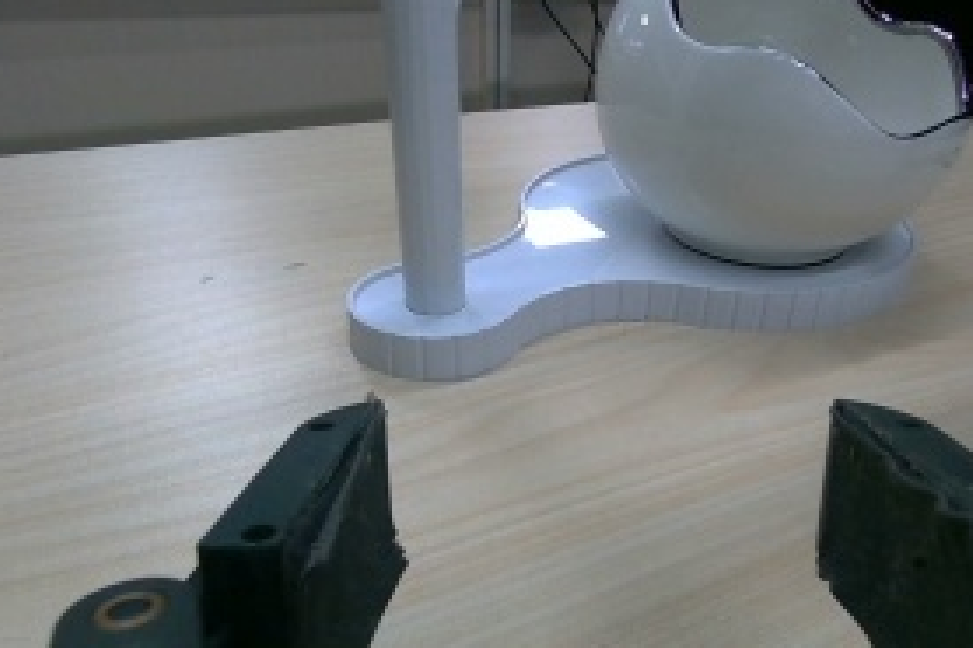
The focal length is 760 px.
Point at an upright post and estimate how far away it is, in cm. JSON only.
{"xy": [425, 152], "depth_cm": 21.4}
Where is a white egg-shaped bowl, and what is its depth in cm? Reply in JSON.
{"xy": [771, 138], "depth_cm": 23.0}
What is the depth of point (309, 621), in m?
0.070
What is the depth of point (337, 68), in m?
1.442
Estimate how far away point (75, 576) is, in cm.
16.0
